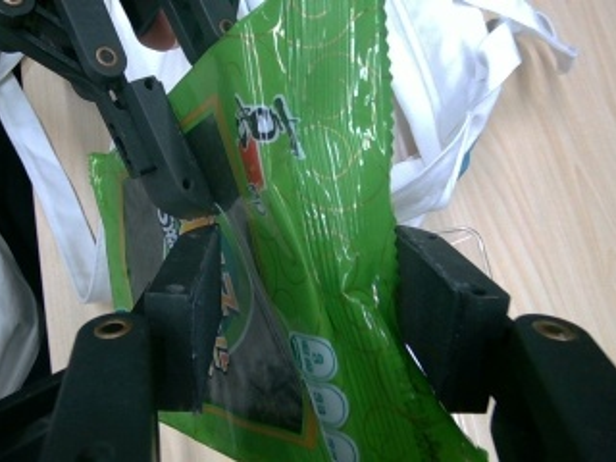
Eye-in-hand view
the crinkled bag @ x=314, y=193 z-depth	10.0cm.
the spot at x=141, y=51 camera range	29.9cm.
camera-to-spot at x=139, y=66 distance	30.1cm.
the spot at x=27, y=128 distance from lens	29.1cm.
